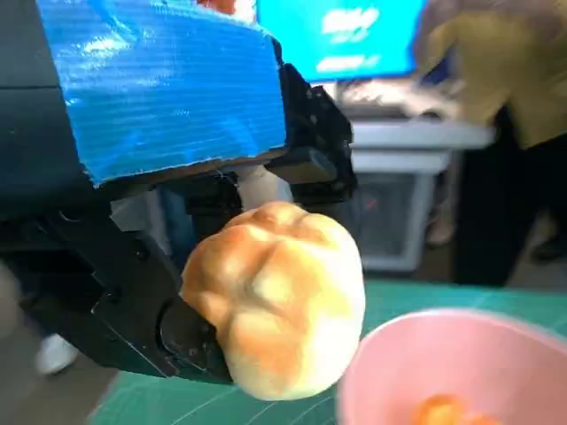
Compute the depth of the surface at (158,383) in camera coordinates. Roughly is fine.

0.35 m from the camera.

Say which is nearer to the lens: the surface at (513,67) or the surface at (140,404).

The surface at (140,404), it seems.

Let me know the depth of the surface at (417,367). Roughly is fine.

Estimated at 0.29 m.

Please estimate how far the surface at (513,67) lies from the surface at (485,158). Roughly is fine.

Roughly 0.28 m.

From where this photo was taken, how far away is the surface at (453,124)? Roughly is fine.

Estimated at 1.04 m.

How far is the surface at (407,209) from me, looking through this camera? Roughly is fine.

1.44 m.

